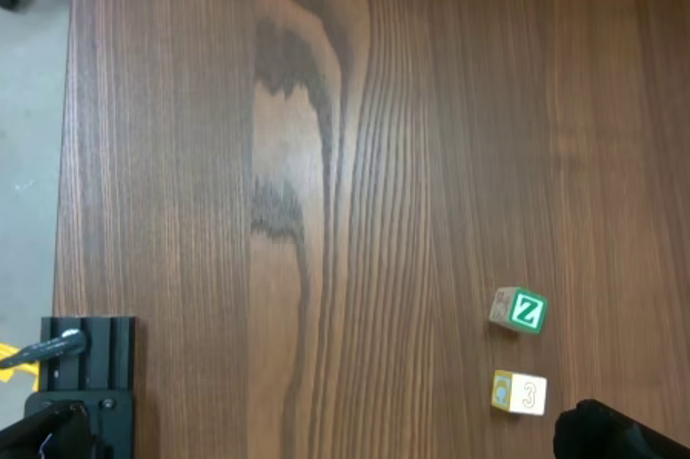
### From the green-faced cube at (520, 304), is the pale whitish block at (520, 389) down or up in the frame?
down

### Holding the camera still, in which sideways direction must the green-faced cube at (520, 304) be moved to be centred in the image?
left

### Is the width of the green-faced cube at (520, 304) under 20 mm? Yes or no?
no

